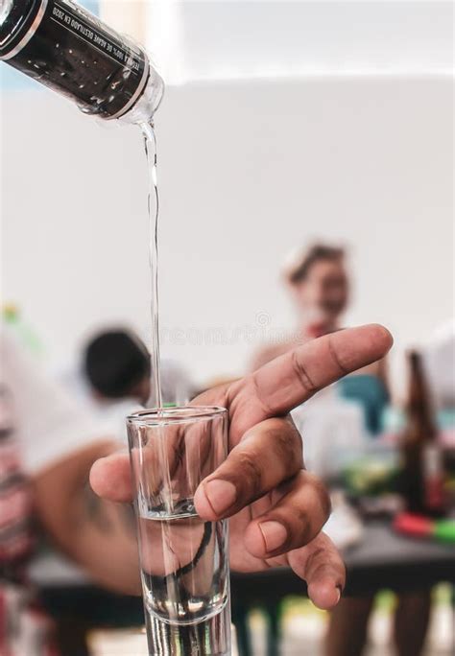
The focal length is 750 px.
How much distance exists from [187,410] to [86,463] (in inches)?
24.0

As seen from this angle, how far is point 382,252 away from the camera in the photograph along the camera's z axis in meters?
3.28

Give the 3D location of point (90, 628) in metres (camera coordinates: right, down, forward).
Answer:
(-0.22, 0.49, 1.21)

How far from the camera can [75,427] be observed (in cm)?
113

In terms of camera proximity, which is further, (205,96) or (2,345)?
(205,96)

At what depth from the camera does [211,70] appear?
91 cm

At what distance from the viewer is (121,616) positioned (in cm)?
104

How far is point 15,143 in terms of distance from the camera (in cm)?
338

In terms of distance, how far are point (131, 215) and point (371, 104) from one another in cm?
137

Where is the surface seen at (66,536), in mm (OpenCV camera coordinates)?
(-246, 320, 1141)

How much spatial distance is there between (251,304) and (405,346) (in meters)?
0.46

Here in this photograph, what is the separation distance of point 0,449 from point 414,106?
8.88 ft

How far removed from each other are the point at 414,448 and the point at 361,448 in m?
0.11

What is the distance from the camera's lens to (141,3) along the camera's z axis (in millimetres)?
711

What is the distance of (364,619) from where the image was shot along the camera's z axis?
163 cm

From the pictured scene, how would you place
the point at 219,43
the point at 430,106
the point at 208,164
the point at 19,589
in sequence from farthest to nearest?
1. the point at 430,106
2. the point at 208,164
3. the point at 219,43
4. the point at 19,589

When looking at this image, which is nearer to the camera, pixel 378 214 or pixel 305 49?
pixel 305 49

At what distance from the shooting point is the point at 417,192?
121 inches

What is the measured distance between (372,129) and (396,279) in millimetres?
678

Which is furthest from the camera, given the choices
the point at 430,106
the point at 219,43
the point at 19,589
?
the point at 430,106

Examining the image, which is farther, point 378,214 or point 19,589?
point 378,214

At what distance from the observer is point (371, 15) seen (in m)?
2.21

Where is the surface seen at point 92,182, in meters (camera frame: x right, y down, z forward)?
(-0.60, -0.65, 3.30)
